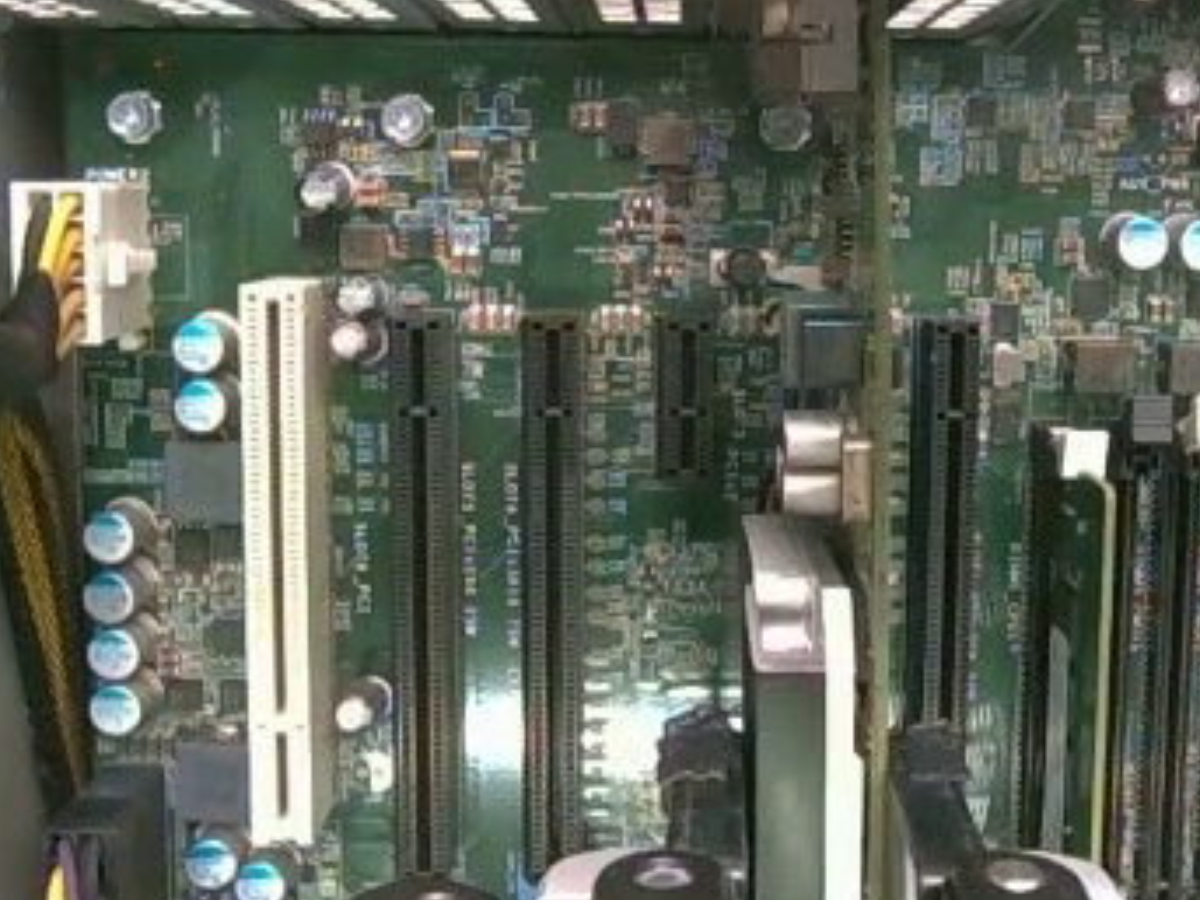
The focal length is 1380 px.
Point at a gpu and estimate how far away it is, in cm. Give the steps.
Position in the image: (813, 831)
Endpoints: (754, 830), (863, 828)
Apparent span = √((863 − 754)² + (830 − 828)²) = 109 px
Actual span ≈ 1.1 cm
Depth = focal length × actual span ÷ apparent span = 1380 × 1.1 ÷ 109 = 13.9 cm
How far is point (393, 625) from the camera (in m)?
0.22
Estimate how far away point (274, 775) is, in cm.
20.8
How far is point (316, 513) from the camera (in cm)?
21.0
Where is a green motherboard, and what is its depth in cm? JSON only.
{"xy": [603, 516], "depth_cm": 21.9}
